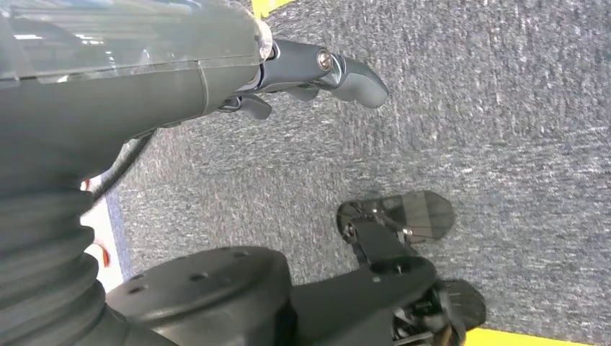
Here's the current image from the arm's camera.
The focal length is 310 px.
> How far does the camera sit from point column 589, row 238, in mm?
Its depth is about 176 millimetres.
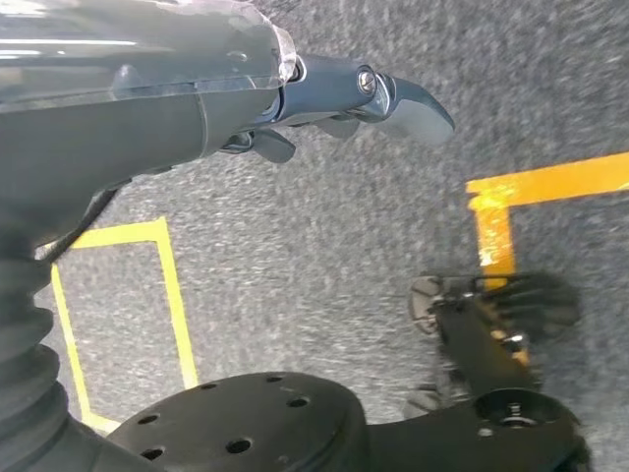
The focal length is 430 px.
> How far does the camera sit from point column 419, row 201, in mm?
Its depth is about 234 millimetres.
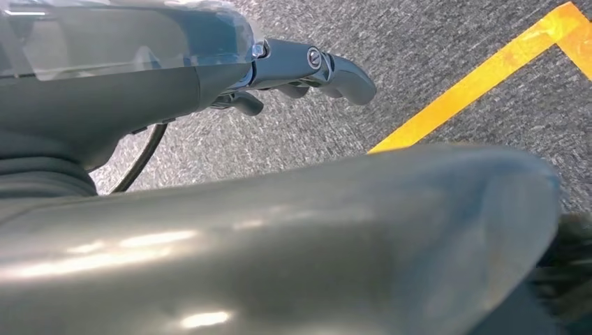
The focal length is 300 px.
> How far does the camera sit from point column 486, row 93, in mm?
Its depth is about 190 millimetres.
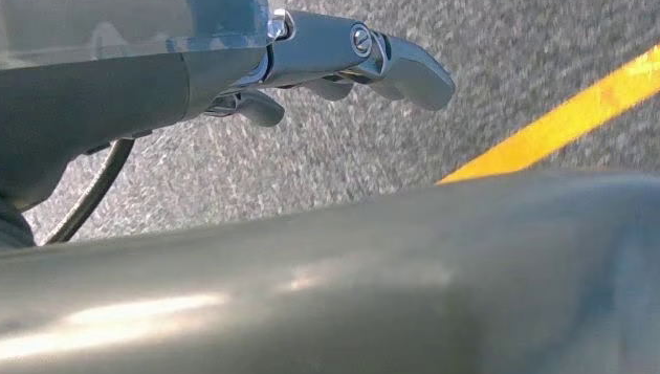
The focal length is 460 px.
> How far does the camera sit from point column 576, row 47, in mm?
Its depth is about 199 millimetres.
